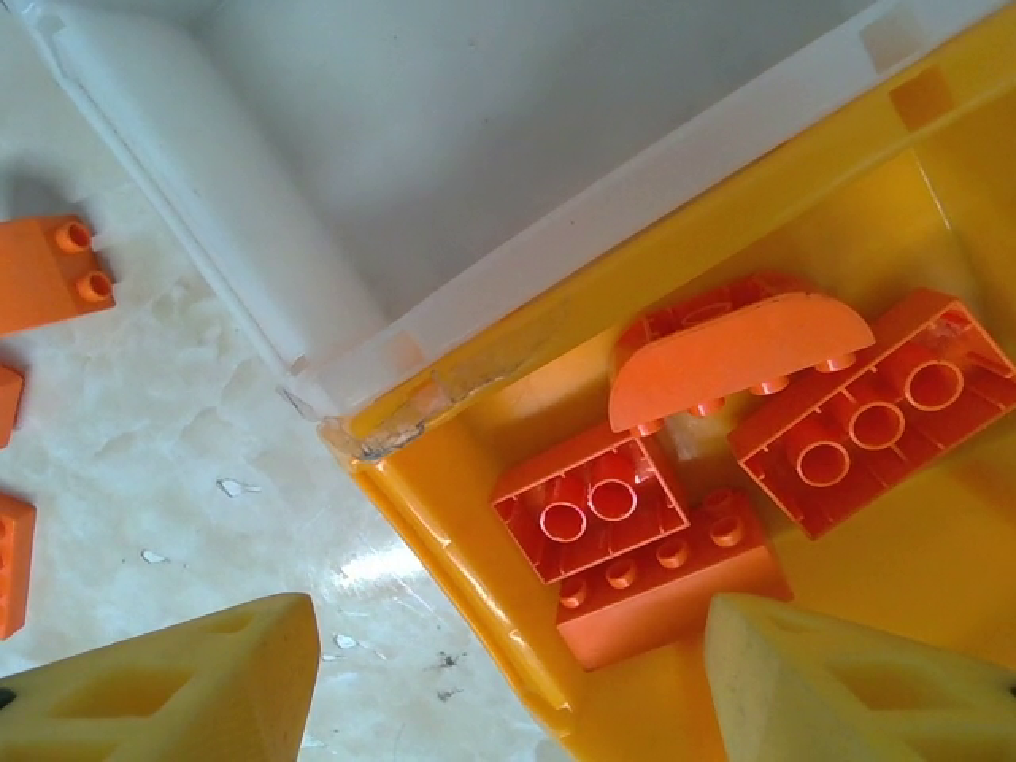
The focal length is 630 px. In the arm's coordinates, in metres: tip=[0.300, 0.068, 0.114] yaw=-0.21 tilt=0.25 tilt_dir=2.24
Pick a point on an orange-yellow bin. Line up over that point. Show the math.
Orange-yellow bin: pixel (462, 588)
Going straight down, the gripper lands at: (574, 406)
Offset right in the picture ≈ -0.026 m
Offset up in the picture ≈ -0.041 m
Picture right, in the arm's axes = (cos(yaw), sin(yaw)) = (cos(-0.21), sin(-0.21)) = (0.978, -0.208)
Picture up, in the arm's axes = (-sin(yaw), cos(yaw)) = (0.208, 0.978)
Move = offset right × picture right + offset up × picture up = -0.026 × (0.978, -0.208) + (-0.041) × (0.208, 0.978) = (-0.034, -0.035) m
Target = tip + move = (0.300, 0.068) + (-0.034, -0.035) = (0.266, 0.033) m
Distance to move = √((-0.034)² + (-0.035)²) = 0.049 m
Lined up already (within 0.02 m)? 0.049 ≥ 0.02, so no
